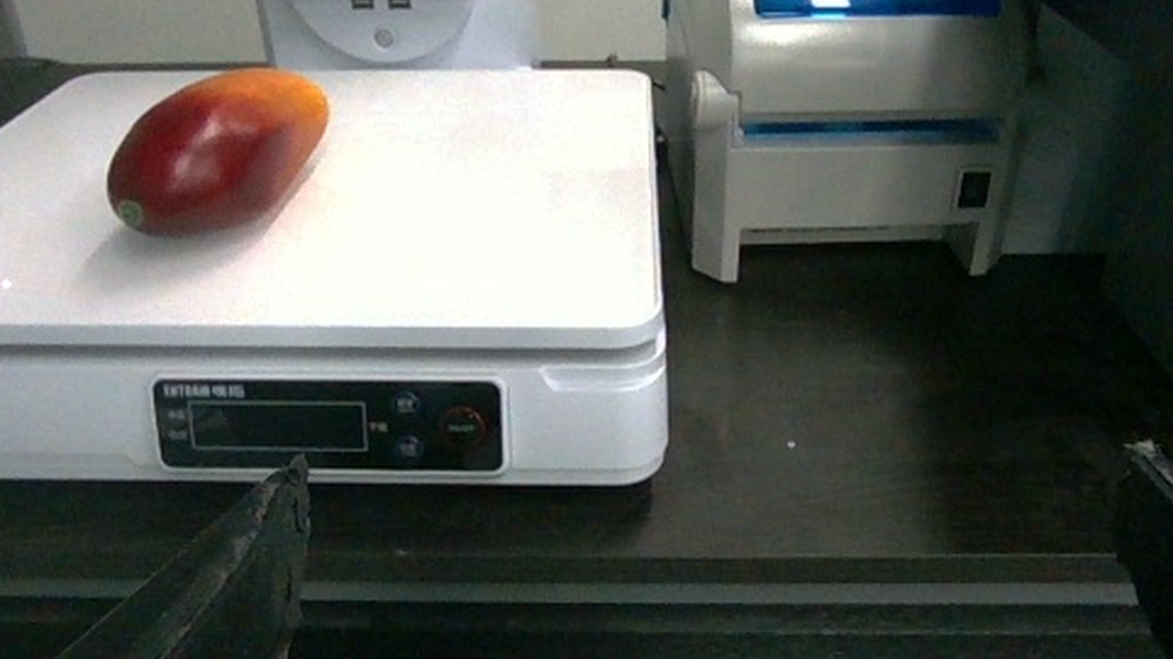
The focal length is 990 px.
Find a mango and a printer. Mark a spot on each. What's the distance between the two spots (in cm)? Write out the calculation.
Mango: pixel (215, 147), depth ≈ 38.9 cm
Printer: pixel (859, 96), depth ≈ 49.7 cm
Gap across the image ≈ 28.5 cm
Depth gap = 49.7 − 38.9 = 10.8 cm
Distance = √(gap across the image² + depth gap²) = √(28.5² + 10.8²) = 30.5 cm
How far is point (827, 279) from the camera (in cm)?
55.5
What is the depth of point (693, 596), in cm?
38.5
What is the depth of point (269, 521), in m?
0.09
